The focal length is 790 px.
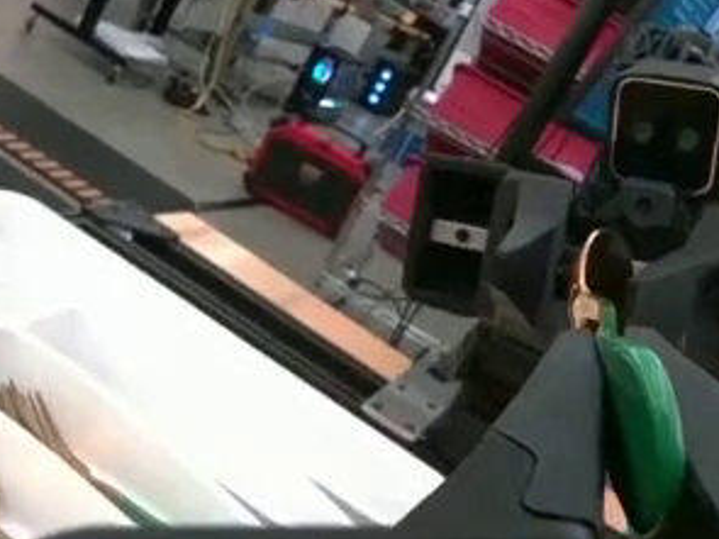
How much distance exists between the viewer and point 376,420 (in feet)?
2.03

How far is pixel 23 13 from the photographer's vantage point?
4498mm

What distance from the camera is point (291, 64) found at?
449.1 centimetres

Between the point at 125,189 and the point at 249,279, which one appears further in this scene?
the point at 125,189

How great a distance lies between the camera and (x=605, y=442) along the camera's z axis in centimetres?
7.9

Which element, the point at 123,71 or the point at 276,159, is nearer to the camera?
the point at 276,159

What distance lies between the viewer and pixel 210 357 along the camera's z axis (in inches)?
22.35

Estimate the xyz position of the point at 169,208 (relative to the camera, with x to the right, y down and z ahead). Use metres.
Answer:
(-0.675, -0.228, 3.118)

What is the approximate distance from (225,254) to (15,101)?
2891 millimetres

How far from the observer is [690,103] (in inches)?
11.19

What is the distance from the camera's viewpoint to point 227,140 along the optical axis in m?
4.14

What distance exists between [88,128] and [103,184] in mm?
554

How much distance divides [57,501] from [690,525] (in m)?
0.39

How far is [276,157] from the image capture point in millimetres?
3515

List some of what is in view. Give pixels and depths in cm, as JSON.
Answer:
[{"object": "handle", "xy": [637, 410], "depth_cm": 8.0}]

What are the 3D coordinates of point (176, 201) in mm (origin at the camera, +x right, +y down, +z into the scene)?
(-672, -264, 3220)

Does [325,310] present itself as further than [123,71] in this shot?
No

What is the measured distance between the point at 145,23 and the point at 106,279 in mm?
4374
